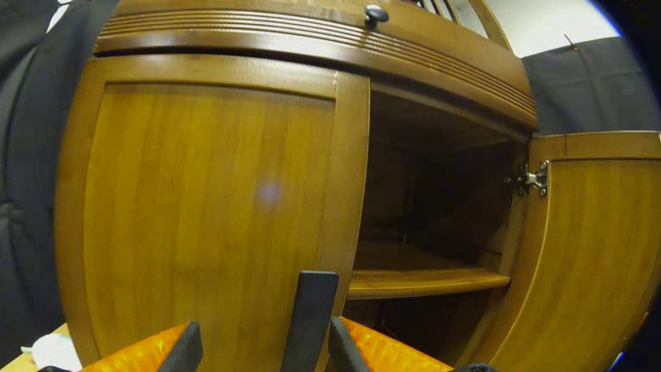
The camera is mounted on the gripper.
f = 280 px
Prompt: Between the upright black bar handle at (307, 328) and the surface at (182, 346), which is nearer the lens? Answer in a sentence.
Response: The surface at (182, 346) is closer.

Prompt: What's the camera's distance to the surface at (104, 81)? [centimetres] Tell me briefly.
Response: About 16.5 centimeters from the camera.

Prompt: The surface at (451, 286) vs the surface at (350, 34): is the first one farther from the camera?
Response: Yes

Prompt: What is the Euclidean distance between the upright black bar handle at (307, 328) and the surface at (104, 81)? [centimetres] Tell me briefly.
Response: approx 31.7 centimeters

